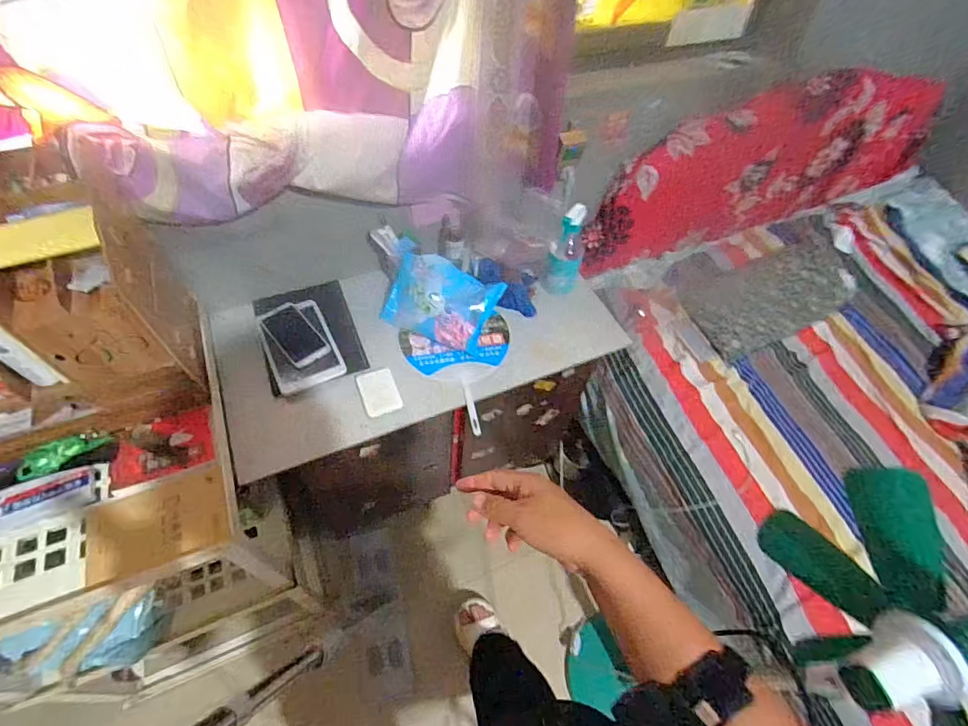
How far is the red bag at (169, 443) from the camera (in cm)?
74.4
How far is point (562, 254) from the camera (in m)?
0.954
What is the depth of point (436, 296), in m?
0.931
